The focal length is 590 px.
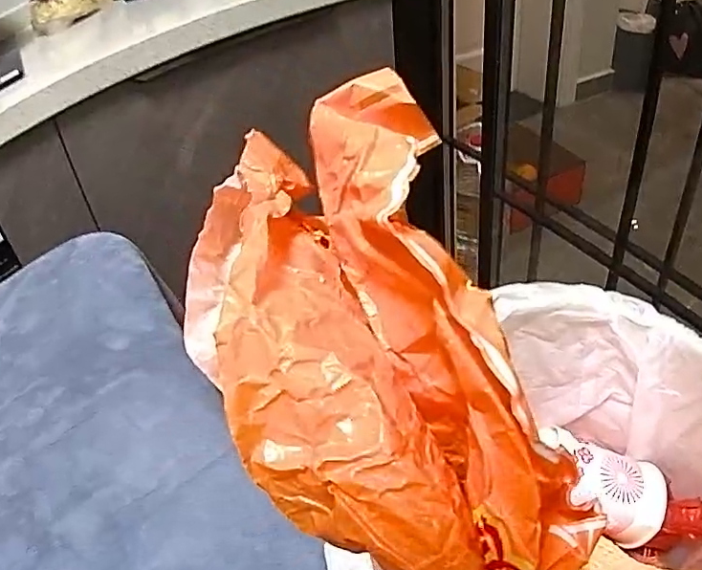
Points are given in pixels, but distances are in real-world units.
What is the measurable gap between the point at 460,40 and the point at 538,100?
0.770ft

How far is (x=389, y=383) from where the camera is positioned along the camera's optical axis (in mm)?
82

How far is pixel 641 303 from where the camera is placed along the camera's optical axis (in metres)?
0.32

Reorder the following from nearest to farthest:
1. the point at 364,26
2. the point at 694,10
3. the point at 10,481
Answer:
1. the point at 10,481
2. the point at 694,10
3. the point at 364,26

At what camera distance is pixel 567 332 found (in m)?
0.35

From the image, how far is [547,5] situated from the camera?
0.67m

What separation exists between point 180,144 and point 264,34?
18.3cm

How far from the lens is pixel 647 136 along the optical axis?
24.50 inches

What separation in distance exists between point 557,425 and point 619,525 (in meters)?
0.10

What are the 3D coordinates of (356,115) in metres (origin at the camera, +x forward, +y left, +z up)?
(0.115, 0.000, 0.034)

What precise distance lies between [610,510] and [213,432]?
237 millimetres

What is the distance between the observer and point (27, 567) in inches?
9.85

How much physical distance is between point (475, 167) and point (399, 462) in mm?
997

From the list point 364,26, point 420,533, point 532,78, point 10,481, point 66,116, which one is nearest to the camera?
point 420,533

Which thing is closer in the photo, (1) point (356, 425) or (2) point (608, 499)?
(1) point (356, 425)

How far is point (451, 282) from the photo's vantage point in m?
0.09

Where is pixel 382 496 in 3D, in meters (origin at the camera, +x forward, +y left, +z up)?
(0.077, -0.004, -0.029)

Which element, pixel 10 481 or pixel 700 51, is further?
pixel 700 51

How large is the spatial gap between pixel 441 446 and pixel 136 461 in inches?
10.01

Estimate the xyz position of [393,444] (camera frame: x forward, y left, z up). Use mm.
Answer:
(78, -6, -22)

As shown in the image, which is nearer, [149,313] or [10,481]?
[10,481]

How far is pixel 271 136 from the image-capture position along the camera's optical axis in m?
0.85

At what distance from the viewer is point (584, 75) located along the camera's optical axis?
0.67 m
